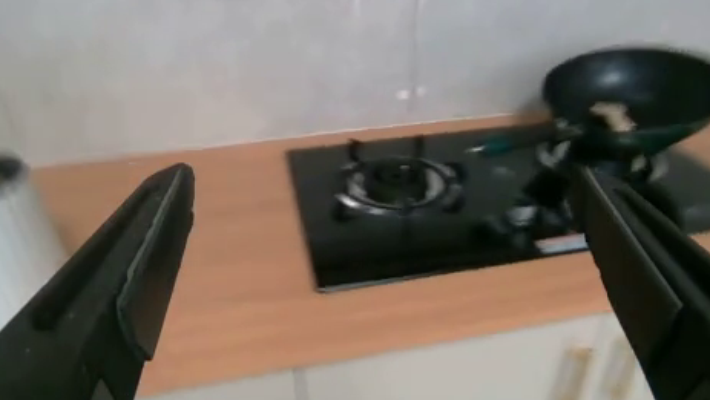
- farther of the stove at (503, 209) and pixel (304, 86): pixel (304, 86)
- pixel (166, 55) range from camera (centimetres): 91
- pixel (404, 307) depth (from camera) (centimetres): 59
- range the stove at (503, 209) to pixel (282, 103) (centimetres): 49
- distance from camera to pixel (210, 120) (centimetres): 99
